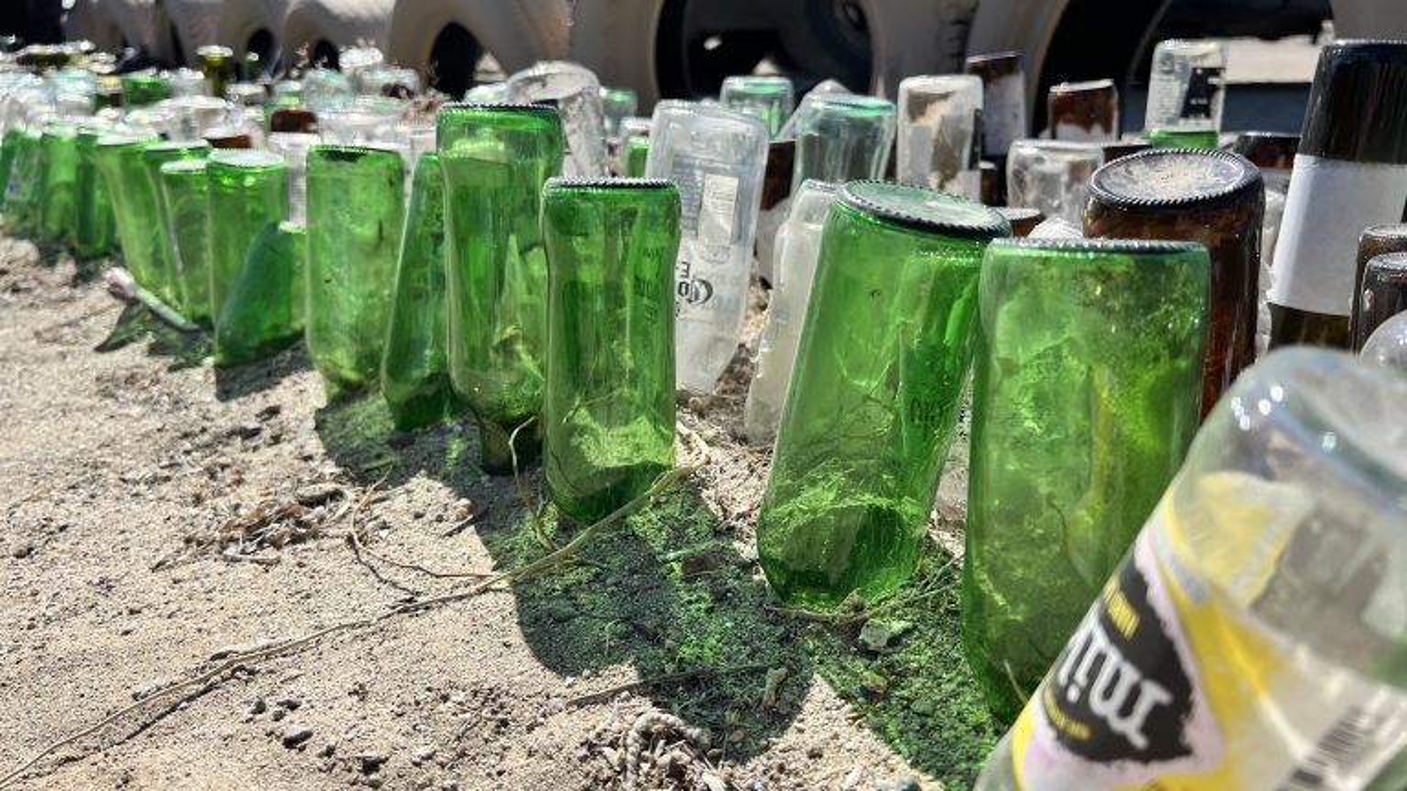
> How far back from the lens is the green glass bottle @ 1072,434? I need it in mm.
539
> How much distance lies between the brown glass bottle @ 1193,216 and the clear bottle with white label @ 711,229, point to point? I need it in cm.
29.1
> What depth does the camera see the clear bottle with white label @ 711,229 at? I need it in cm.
82.8
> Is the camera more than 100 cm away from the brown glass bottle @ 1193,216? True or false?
false
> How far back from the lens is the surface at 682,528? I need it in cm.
71.1
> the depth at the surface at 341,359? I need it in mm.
914
